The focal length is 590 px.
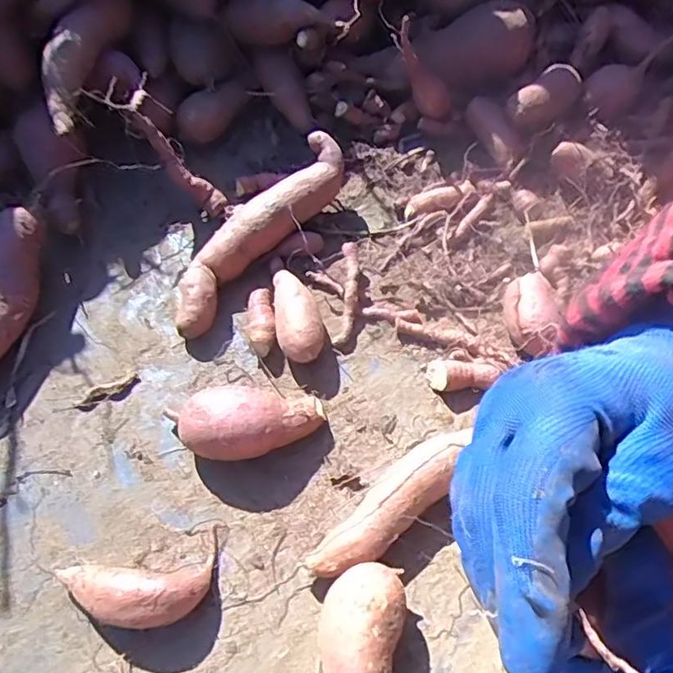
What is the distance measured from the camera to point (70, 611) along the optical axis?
14.28 inches

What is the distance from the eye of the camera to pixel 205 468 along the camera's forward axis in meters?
0.410

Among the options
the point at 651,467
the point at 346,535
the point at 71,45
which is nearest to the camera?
the point at 651,467

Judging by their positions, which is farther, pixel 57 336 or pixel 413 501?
pixel 57 336

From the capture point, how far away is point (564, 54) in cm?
58.7

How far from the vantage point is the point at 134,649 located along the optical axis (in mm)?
351

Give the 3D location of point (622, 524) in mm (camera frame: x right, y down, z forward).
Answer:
(91, 60, 181)

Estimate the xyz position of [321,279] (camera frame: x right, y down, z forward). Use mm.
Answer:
(-12, -47, 485)

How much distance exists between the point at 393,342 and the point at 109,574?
250 millimetres

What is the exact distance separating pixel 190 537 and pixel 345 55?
1.410 ft

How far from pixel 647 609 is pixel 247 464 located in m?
0.272

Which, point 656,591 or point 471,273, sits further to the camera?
point 471,273

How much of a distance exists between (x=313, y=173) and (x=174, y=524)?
0.290 m

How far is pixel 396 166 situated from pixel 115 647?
43.3cm

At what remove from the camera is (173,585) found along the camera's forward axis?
1.124 ft

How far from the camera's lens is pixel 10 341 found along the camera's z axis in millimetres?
441

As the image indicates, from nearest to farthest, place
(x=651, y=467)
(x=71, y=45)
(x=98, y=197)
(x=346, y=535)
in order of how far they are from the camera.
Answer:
(x=651, y=467) < (x=346, y=535) < (x=71, y=45) < (x=98, y=197)

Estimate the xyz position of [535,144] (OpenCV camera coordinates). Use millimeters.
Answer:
(179, -172, 520)

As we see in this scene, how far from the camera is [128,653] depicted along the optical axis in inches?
13.79

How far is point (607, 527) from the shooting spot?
7.12 inches

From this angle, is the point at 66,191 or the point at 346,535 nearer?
the point at 346,535

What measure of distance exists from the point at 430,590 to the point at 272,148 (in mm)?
406

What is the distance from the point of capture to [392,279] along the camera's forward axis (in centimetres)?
48.8
